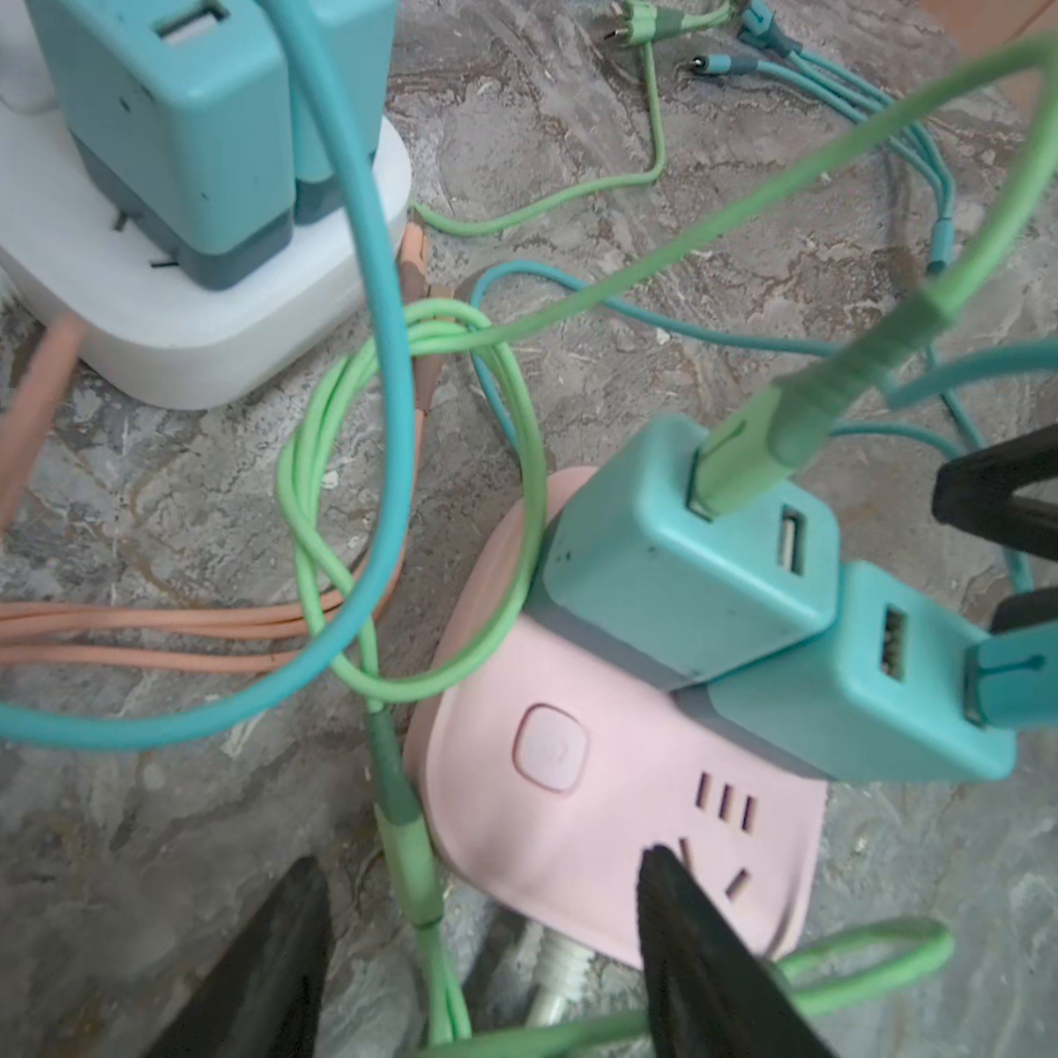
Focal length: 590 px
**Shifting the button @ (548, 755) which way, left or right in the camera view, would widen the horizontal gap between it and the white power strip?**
Right.

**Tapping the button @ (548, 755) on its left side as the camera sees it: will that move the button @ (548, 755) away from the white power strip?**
Yes.

